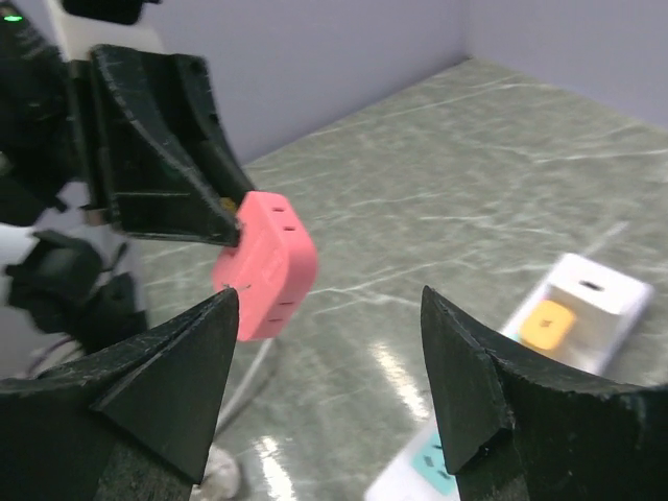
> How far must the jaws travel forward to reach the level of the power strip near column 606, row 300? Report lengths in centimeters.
The power strip near column 606, row 300: 8.4 centimeters.
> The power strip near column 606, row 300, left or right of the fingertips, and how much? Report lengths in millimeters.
For the power strip near column 606, row 300: 202 millimeters right.
